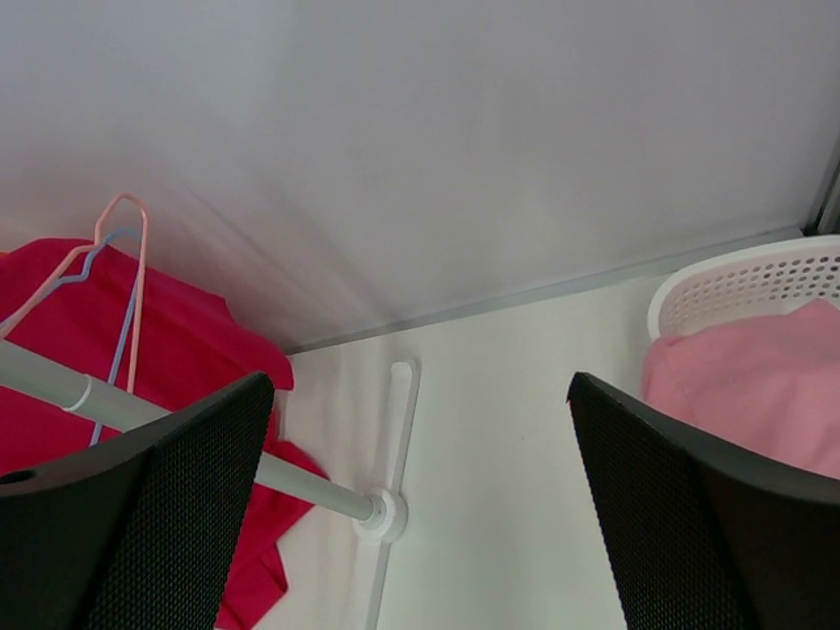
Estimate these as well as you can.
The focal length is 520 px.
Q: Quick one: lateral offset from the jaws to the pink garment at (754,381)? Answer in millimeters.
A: 255 mm to the right
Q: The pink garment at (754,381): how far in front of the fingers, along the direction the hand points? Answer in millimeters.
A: ~129 mm
